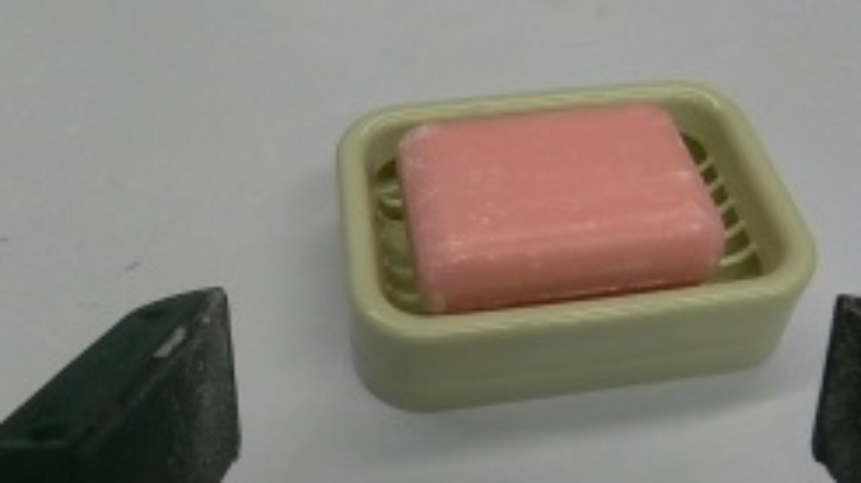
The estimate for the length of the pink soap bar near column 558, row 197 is 74 millimetres.
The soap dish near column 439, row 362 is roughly 118 millimetres across.
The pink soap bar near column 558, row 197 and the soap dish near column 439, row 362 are 50 millimetres apart.
